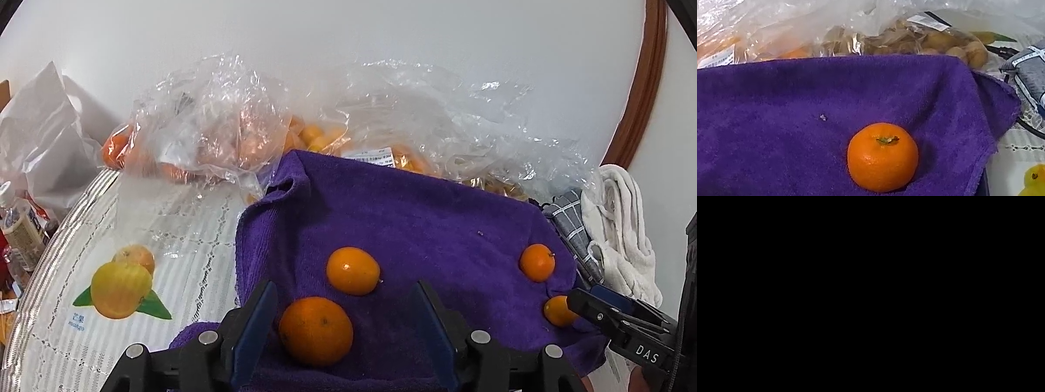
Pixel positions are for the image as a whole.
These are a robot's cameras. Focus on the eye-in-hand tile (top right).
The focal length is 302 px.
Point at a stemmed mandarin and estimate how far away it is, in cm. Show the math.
Location: (883, 163)
Edges: (847, 157), (919, 157)
Apparent size = 919 - 847 = 72 px
True size ≈ 4.2 cm
Depth = focal length × true size / apparent size = 302 × 4.2 / 72 = 17.6 cm
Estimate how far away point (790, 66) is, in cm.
24.9
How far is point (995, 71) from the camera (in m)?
0.254
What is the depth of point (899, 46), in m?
0.254
